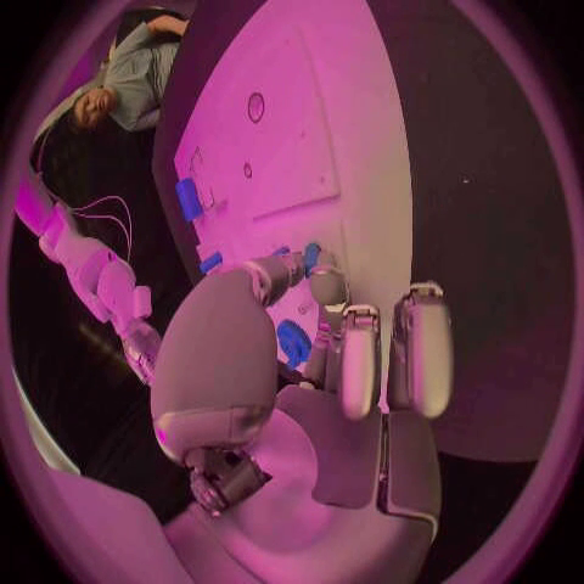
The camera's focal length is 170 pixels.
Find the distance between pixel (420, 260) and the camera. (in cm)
10

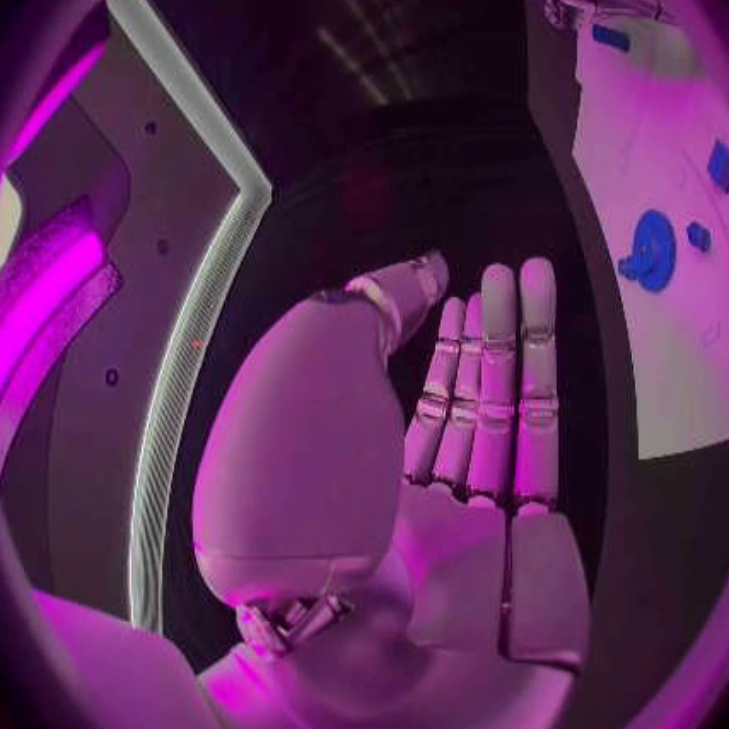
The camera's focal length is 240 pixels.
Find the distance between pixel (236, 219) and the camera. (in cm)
152

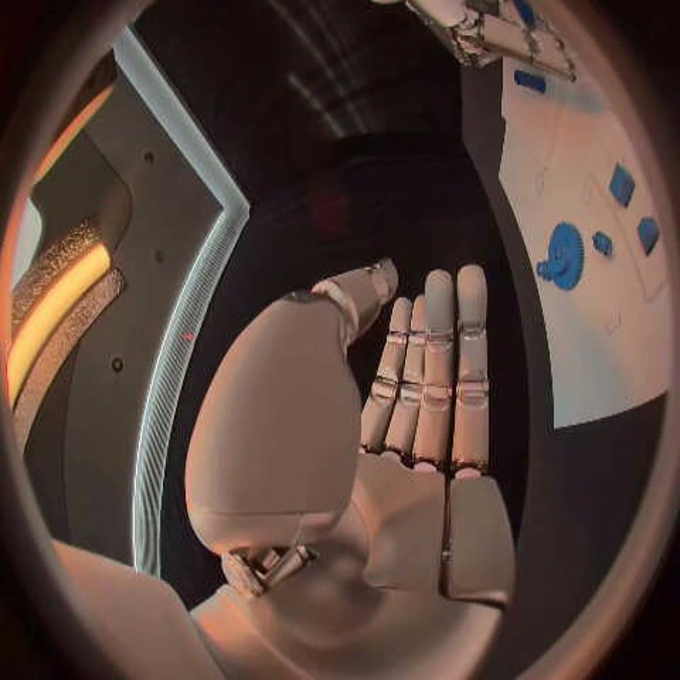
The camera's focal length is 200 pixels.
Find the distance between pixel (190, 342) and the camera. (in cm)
123

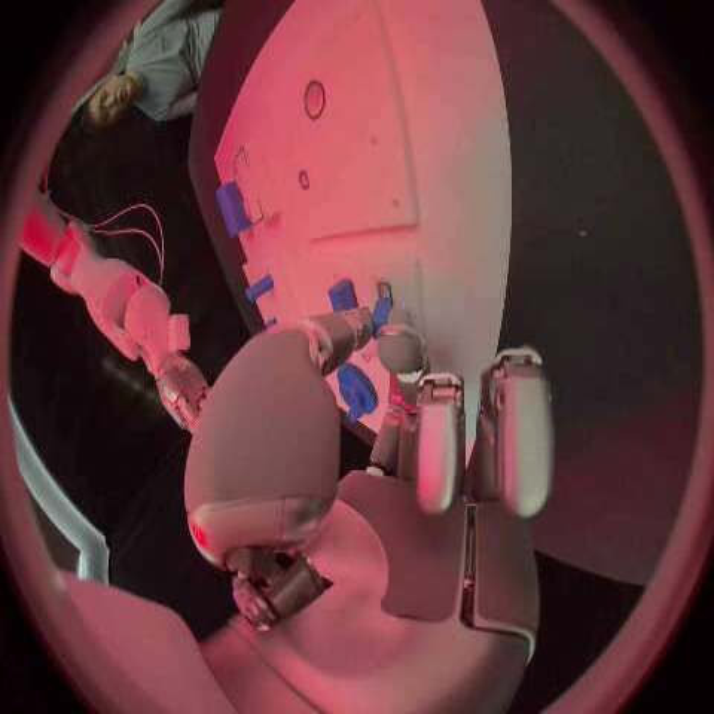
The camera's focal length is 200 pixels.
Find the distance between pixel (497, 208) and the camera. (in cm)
7

